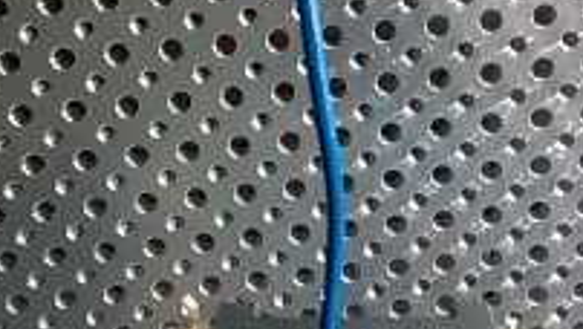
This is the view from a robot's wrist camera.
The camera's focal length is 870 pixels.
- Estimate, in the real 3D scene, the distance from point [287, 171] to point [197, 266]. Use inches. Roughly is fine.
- 2 inches
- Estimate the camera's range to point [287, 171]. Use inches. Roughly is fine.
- 14 inches
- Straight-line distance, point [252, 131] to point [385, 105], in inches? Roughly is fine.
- 2 inches
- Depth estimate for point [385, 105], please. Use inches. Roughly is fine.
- 13 inches
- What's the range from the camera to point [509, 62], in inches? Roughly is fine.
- 13 inches
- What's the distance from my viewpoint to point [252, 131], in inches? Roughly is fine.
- 14 inches
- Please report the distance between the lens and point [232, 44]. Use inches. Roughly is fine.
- 13 inches
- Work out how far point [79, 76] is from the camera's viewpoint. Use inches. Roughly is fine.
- 13 inches
